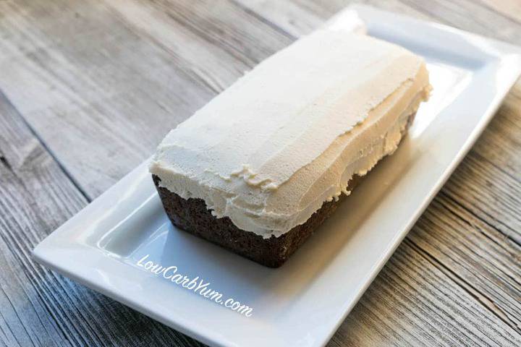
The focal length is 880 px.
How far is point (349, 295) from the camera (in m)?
0.53
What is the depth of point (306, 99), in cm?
58.5
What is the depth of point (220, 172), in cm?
54.3
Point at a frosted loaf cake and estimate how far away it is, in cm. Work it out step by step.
Position in the image: (289, 142)
Opposite edges: (176, 224), (414, 55)
Size in pixels = √((414 - 176)² + (224 - 55)²) = 292 px
Real size ≈ 19.0 cm
Distance = focal length × real size / size in pixels = 880 × 19.0 / 292 = 57.3 cm
